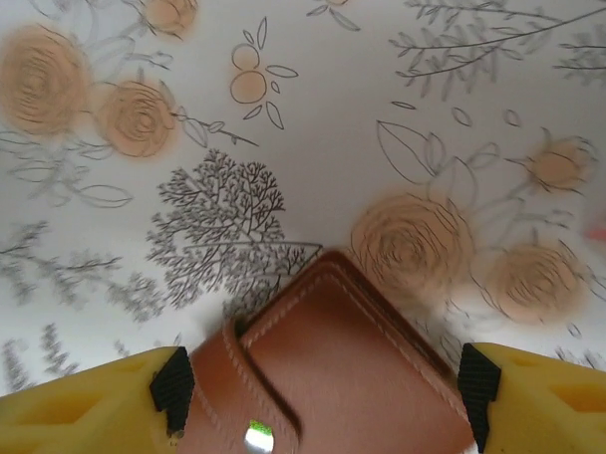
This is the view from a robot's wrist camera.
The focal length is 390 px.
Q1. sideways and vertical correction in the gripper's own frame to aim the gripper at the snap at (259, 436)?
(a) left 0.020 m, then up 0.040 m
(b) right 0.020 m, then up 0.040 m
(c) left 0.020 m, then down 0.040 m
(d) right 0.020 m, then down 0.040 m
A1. c

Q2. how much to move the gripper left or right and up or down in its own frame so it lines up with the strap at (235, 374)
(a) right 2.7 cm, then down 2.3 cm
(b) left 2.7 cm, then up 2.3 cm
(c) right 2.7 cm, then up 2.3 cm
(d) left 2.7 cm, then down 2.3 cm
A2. d

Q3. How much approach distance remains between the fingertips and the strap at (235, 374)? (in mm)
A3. 17 mm

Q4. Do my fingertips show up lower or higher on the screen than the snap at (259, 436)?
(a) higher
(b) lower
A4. a

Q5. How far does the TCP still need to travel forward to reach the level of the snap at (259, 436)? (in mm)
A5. 9 mm

